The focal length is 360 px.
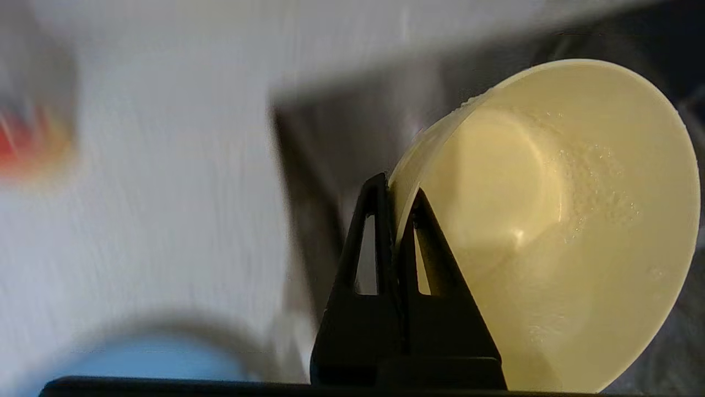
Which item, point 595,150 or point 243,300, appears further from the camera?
point 243,300

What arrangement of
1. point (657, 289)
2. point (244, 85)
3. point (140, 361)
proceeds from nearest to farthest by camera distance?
point (657, 289) < point (140, 361) < point (244, 85)

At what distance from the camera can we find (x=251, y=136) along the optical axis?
0.866ft

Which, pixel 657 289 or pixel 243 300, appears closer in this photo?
pixel 657 289

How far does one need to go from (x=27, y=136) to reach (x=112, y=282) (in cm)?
12.2

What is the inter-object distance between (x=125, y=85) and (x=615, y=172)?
13.26 inches

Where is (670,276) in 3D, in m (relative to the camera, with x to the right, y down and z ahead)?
(0.126, 0.030, 0.141)

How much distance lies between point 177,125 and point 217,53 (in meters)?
0.07

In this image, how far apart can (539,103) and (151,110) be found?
27.3 cm

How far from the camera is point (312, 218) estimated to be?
0.795ft

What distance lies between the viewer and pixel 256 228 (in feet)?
0.77

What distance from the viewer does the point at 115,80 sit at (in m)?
0.29

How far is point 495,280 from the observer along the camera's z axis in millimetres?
174

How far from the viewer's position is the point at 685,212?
13.9 centimetres

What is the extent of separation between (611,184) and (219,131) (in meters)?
0.25

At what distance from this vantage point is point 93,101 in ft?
0.93

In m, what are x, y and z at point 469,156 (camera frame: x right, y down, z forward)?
(0.052, -0.020, 0.160)

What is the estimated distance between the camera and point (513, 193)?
170mm

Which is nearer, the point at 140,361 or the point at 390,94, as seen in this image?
the point at 140,361

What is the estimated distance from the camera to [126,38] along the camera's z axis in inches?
11.78

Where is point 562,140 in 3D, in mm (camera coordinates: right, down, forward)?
(94, -27, 160)

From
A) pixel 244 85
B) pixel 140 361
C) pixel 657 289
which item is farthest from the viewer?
pixel 244 85

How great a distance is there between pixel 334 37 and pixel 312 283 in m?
0.20
